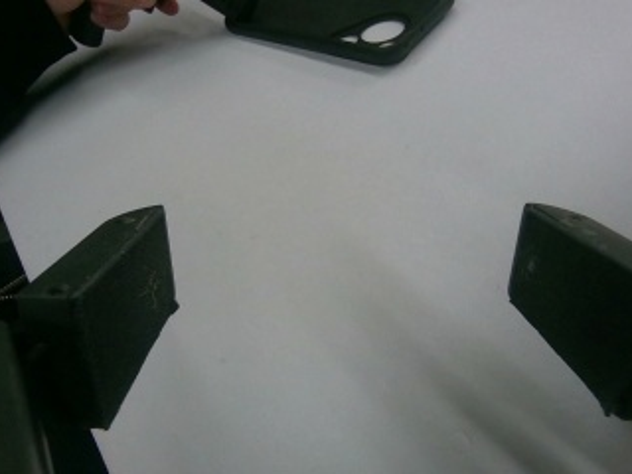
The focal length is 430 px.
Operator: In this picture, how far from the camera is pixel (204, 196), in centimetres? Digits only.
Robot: 23
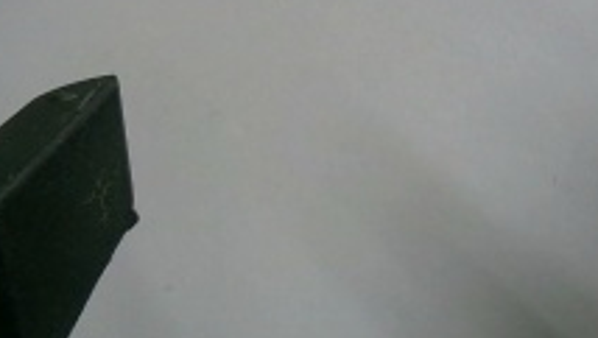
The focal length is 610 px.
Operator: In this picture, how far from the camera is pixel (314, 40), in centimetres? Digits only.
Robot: 21
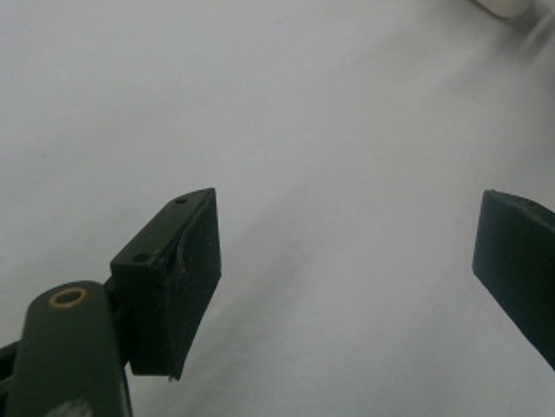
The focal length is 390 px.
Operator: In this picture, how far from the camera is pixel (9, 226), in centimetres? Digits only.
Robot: 15
